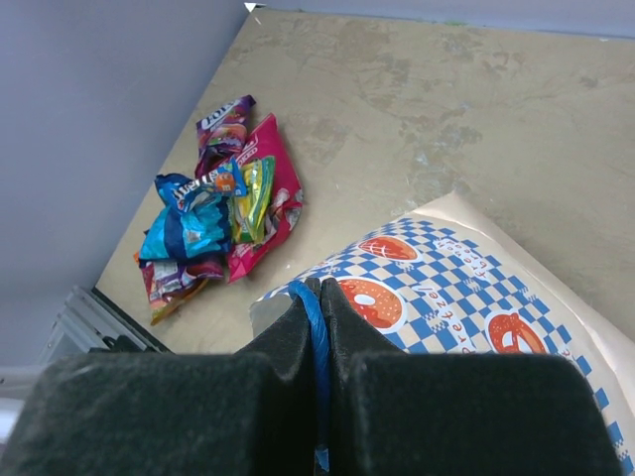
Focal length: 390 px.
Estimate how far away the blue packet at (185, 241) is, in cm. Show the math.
Physical size ≈ 7.5 cm
Edge pixels: (179, 213), (189, 260)
Size in pixels = √((189 − 179)² + (260 − 213)²) = 48 px
Distance from the camera = focal length × physical size ÷ size in pixels = 390 × 7.5 ÷ 48 = 60.9 cm
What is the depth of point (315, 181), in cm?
65.7
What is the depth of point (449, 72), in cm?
61.2
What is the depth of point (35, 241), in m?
0.717
